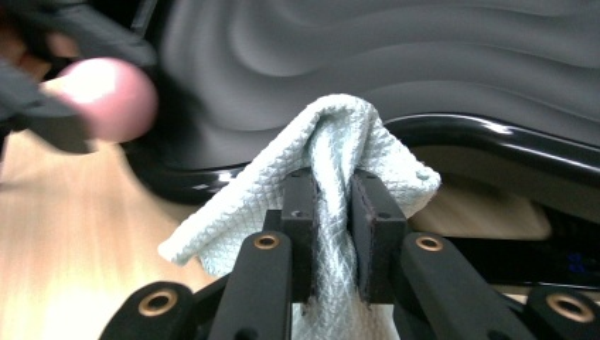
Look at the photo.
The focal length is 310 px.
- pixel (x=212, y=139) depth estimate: 0.143 m
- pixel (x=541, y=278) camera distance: 0.174 m
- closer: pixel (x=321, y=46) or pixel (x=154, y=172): pixel (x=154, y=172)
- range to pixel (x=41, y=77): 0.146 m
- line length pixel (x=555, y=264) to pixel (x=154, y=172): 0.222 m
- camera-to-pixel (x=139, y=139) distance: 0.135 m
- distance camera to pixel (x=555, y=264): 0.177 m
